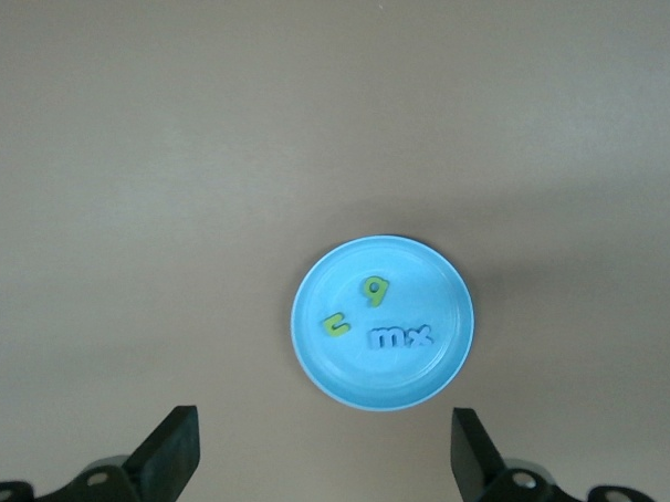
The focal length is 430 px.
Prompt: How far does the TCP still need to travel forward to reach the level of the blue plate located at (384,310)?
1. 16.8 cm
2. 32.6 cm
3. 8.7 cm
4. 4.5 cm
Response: 2

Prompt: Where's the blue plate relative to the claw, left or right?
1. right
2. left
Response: 1

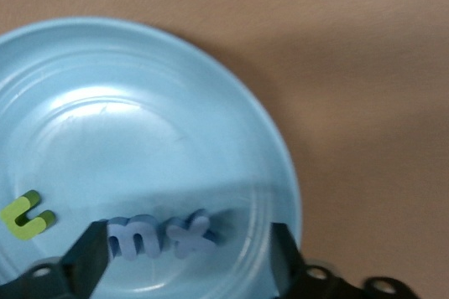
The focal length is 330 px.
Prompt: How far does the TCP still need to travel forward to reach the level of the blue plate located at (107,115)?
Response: 1.6 cm

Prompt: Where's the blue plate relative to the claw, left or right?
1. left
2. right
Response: 1

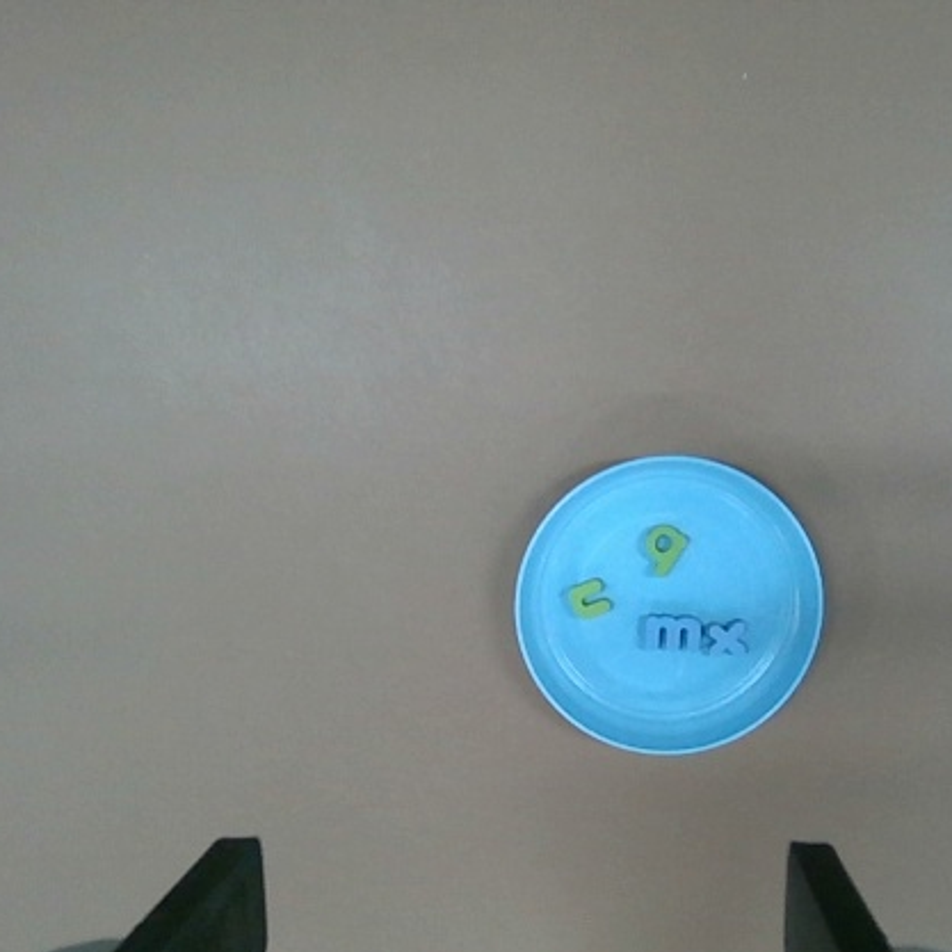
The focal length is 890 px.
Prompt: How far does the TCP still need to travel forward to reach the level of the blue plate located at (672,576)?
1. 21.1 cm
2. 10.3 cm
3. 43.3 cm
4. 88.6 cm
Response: 3

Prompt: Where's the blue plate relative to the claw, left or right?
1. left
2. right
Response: 2

